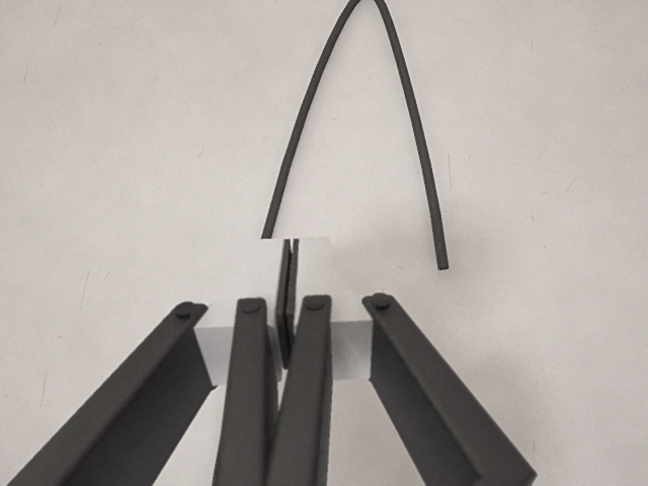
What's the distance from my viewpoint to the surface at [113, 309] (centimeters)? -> Approximately 18.4 centimeters.
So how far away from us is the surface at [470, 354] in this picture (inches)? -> Roughly 6.4 inches.
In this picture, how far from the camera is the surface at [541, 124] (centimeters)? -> Somewhere near 19.5 centimeters.
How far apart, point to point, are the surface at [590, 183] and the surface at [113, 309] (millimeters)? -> They're about 254 millimeters apart.
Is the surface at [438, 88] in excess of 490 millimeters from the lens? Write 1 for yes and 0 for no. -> 0
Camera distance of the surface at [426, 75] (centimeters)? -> 21.1 centimeters.
